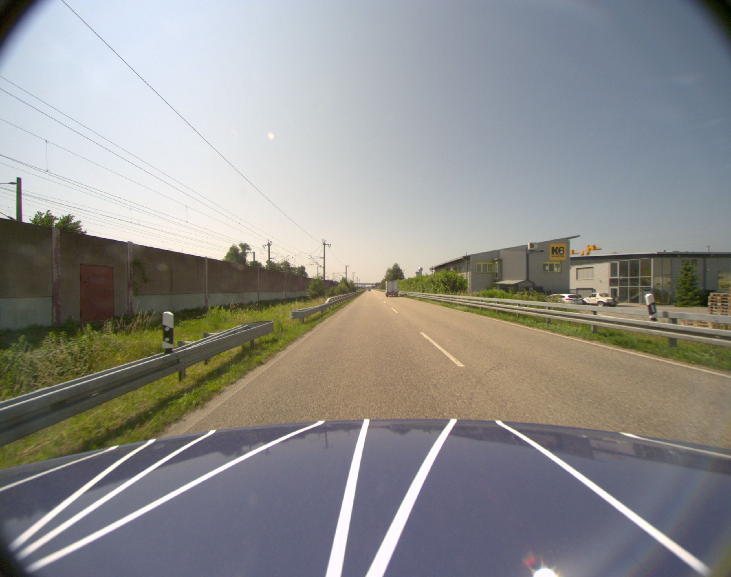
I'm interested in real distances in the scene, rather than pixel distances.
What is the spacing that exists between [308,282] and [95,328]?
32815 mm

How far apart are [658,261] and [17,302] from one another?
180 feet

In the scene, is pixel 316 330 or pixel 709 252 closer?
pixel 316 330

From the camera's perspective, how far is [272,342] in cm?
814

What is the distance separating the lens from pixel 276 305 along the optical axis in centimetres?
2423

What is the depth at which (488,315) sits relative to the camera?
1340 cm

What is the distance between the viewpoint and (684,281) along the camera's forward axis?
2979 cm

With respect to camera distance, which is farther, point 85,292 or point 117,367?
point 85,292

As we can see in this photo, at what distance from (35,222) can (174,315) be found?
151 feet

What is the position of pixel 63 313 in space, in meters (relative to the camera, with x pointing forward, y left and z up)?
(8.43, 9.97, -0.72)

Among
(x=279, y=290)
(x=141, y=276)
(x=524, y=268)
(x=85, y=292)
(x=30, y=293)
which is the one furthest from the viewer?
(x=524, y=268)

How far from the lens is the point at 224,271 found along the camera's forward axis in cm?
1762

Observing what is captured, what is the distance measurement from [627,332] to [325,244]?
55104mm

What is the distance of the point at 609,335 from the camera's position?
26.0ft

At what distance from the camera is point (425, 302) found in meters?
27.7

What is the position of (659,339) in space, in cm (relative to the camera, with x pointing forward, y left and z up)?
(575, -654, -108)

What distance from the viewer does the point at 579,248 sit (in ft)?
243

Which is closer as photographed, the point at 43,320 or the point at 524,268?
the point at 43,320

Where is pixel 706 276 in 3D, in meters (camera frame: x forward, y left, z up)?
(32.43, -42.88, 1.85)

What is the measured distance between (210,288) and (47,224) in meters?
43.9

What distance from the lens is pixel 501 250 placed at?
3147cm

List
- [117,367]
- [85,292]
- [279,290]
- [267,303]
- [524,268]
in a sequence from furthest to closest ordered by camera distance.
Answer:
[524,268] → [279,290] → [267,303] → [85,292] → [117,367]

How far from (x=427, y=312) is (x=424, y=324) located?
5.38m
